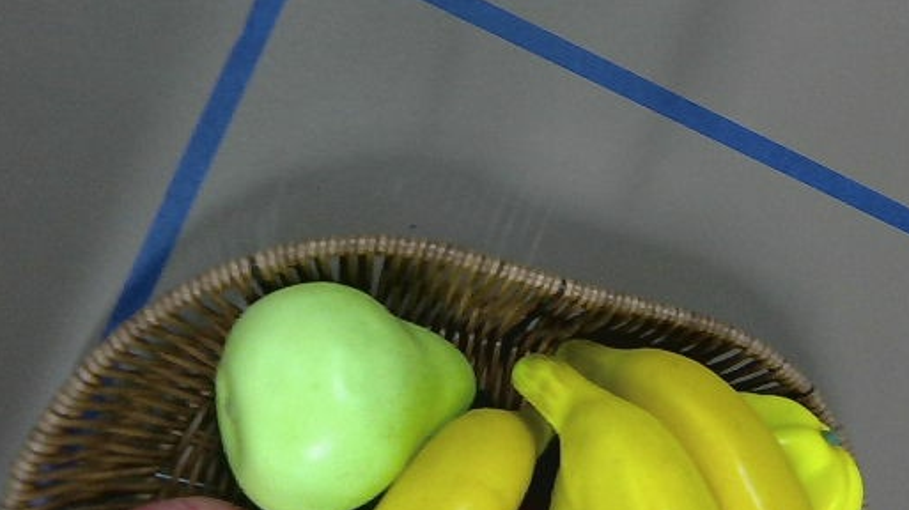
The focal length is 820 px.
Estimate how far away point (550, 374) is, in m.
0.261
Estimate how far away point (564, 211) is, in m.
0.324
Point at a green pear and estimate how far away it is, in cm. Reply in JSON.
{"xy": [337, 388], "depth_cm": 23.2}
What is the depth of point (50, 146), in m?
0.283
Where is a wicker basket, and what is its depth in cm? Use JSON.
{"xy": [124, 438], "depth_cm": 28.0}
